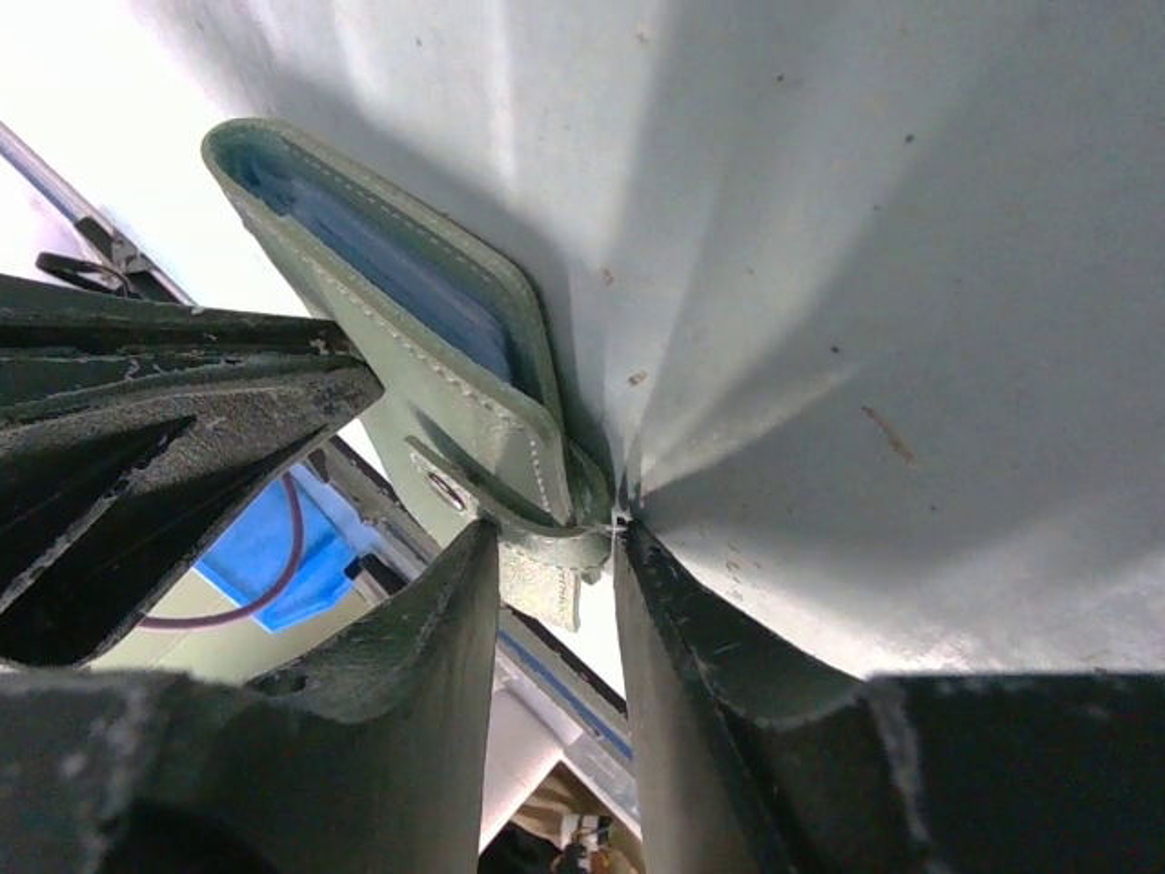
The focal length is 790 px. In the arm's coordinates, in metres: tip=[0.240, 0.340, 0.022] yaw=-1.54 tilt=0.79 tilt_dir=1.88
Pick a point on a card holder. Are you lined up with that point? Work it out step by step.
Card holder: at (432, 304)
Where the gripper would land if lowered vertically: (557, 530)
Error right in the picture: about -0.025 m
Error up in the picture: about 0.047 m
Picture right, in the arm's axes = (cos(yaw), sin(yaw)) = (cos(-1.54), sin(-1.54)) = (0.031, -1.000)
Picture up, in the arm's axes = (-sin(yaw), cos(yaw)) = (1.000, 0.031)
Move = error right * picture right + error up * picture up = -0.025 * (0.031, -1.000) + 0.047 * (1.000, 0.031) = (0.046, 0.026) m
Target = tip + move = (0.240, 0.340) + (0.046, 0.026) = (0.286, 0.366) m
Distance to move = sqrt(0.046^2 + 0.026^2) = 0.053 m
Lined up (within 0.02 m)? 0.053 >= 0.02, so no
